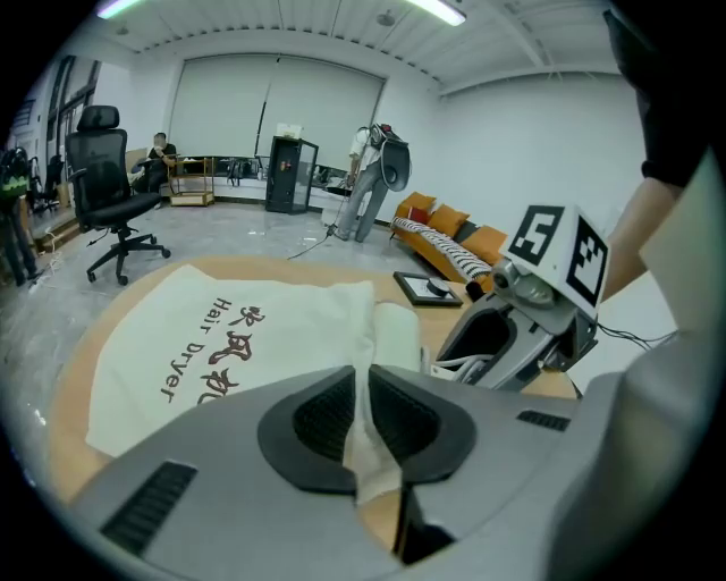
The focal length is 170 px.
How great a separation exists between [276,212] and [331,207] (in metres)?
0.833

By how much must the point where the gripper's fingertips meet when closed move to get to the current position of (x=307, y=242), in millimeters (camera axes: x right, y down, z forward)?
(-523, -474, 1513)

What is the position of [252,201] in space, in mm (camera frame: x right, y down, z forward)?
(-1768, -1371, 2377)

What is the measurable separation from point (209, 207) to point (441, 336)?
310.4 centimetres

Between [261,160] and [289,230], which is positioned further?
[261,160]

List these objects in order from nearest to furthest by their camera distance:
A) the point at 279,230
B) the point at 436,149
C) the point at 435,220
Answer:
the point at 279,230 < the point at 435,220 < the point at 436,149

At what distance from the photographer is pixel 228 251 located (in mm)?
1139

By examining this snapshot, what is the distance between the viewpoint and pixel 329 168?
2.539 meters

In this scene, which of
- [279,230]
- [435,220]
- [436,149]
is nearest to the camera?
[279,230]

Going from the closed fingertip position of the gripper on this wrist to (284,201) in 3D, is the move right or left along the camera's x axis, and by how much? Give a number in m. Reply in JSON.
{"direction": "left", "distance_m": 1.114}

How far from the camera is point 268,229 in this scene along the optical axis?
165.3 centimetres

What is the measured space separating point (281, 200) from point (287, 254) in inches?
56.52

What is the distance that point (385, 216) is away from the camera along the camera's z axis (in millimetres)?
3052

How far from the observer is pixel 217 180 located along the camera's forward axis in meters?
2.018

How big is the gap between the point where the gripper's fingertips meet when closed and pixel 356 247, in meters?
1.781

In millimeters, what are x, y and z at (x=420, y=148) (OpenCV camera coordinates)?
(1067, -2432, 2470)

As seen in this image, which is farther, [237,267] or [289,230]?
[289,230]

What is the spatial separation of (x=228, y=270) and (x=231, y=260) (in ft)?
0.124

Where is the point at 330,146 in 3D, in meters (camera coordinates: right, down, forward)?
(-0.486, -2.280, 2.356)

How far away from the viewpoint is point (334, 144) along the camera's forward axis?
2.347 m

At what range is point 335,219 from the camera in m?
2.123

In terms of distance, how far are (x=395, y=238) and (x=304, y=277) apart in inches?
96.84

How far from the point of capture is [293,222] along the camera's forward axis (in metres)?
2.018

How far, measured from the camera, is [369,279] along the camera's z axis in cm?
38.3

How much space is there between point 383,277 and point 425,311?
128mm

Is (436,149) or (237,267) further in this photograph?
(436,149)
